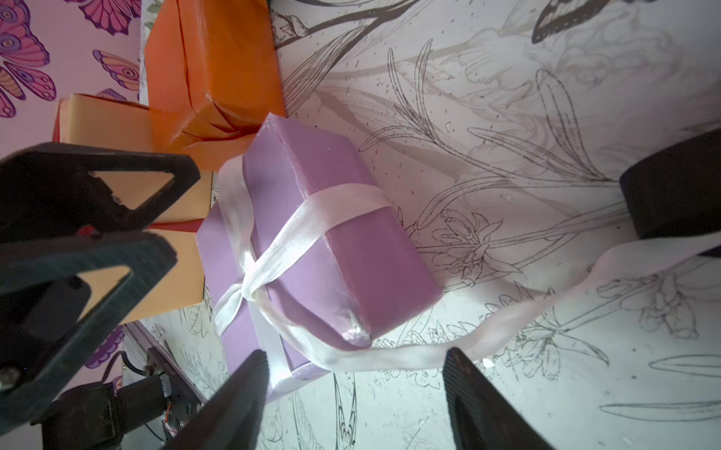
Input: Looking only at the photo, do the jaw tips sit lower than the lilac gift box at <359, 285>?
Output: yes
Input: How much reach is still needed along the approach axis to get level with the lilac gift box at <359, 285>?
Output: roughly 0.033 metres
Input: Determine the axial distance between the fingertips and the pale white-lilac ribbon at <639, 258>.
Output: roughly 0.033 metres
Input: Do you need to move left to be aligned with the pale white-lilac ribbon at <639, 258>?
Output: no
